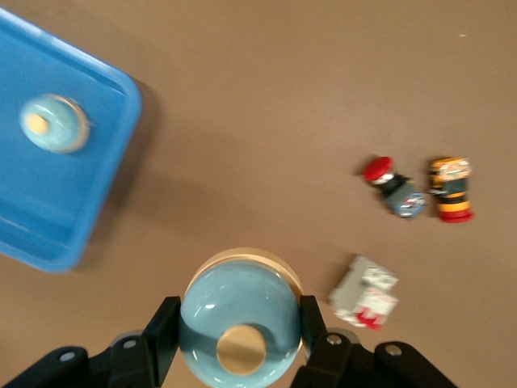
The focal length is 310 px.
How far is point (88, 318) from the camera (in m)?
0.433
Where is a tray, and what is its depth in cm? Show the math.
Position in the image: (52, 193)
Edge pixels: (70, 45), (70, 268)
Span in the image = 268 - 45 = 223 px
Physical span ≈ 25.7 cm
Distance from the camera = focal length × physical span / span in the image = 310 × 25.7 / 223 = 35.7 cm
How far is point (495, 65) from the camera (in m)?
0.367
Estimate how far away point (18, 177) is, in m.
0.388
